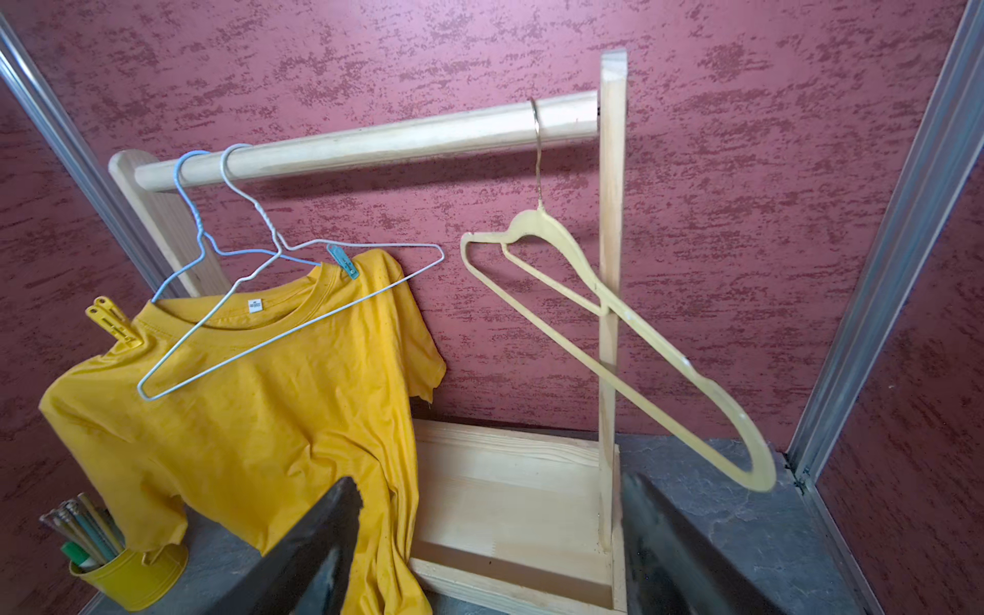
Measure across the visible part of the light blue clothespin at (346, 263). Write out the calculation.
Physical span ≈ 5.6 cm
Opposite edges: (331, 244), (357, 277)
Span in pixels = √((357 − 331)² + (277 − 244)²) = 42 px
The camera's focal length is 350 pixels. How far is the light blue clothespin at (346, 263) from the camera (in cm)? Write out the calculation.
Depth = focal length × physical span / span in pixels = 350 × 5.6 / 42 = 46.7 cm
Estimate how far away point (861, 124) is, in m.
0.362
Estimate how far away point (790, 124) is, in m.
0.374
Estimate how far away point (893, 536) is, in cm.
43.2
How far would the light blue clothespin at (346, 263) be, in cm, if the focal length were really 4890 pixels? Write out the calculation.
Depth = focal length × physical span / span in pixels = 4890 × 5.6 / 42 = 652.0 cm
